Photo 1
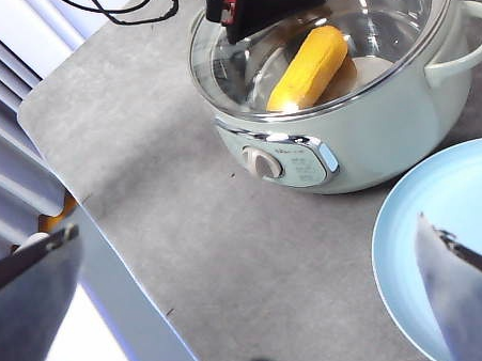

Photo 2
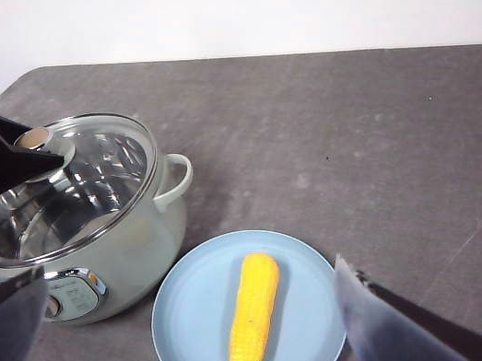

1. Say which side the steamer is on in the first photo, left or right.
right
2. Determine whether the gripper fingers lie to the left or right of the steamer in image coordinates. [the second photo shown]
right
